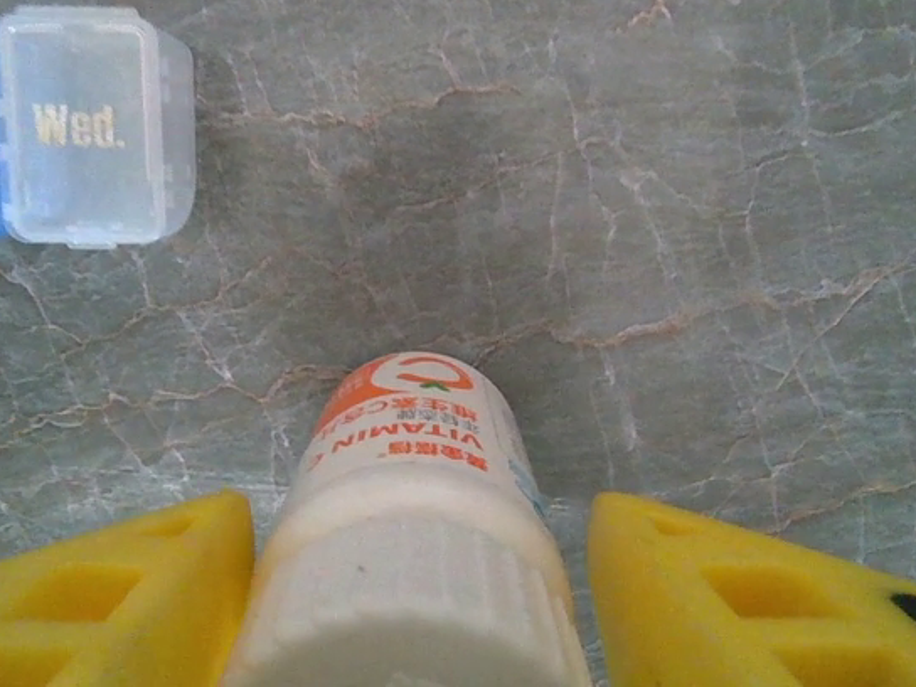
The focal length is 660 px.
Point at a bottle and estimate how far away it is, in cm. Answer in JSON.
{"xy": [410, 569], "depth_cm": 6.7}
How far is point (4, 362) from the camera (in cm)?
14.4
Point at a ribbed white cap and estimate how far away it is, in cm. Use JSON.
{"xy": [418, 601], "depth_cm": 6.3}
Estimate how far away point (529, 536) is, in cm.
8.0
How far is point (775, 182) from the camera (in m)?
0.13
